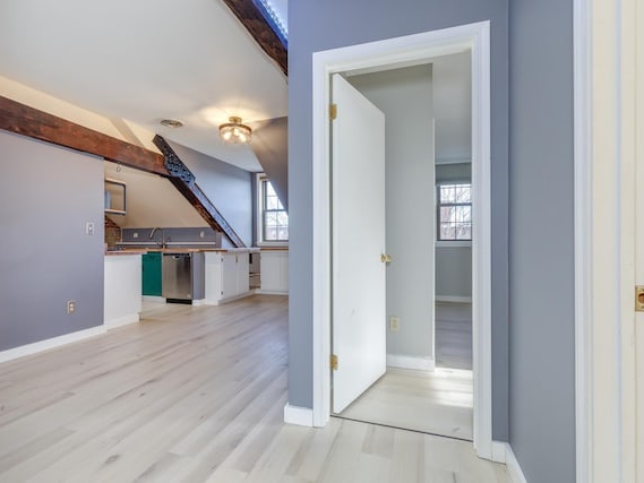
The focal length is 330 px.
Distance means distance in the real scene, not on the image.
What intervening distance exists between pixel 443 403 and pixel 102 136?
13.9ft

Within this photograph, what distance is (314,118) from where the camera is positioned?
1.80 m

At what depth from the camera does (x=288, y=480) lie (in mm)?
1396

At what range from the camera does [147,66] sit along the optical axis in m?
2.76

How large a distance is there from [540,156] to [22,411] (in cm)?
297

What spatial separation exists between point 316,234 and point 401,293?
129 cm

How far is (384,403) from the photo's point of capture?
210 centimetres

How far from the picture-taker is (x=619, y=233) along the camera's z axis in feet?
2.51

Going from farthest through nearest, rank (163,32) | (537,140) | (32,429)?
(163,32) > (32,429) > (537,140)

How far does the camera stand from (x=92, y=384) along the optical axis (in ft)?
7.60

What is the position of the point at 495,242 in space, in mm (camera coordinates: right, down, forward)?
(806, 5, 1554)

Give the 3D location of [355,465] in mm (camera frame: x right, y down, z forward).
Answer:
(152, 1015, 1496)

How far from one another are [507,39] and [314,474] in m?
2.14

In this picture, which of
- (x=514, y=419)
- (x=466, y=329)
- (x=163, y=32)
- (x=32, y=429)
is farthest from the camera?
(x=466, y=329)

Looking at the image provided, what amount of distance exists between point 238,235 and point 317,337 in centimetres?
493

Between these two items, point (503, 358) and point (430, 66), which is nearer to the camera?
point (503, 358)

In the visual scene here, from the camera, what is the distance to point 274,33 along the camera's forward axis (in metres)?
2.31

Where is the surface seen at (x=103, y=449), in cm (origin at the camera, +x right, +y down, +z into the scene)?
(-106, 101, 158)

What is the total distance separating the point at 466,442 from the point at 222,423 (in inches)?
51.1

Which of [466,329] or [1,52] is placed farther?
[466,329]

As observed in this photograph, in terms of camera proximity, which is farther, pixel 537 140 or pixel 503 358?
pixel 503 358

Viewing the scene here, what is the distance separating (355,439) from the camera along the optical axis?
170 cm

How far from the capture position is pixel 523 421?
1330 millimetres
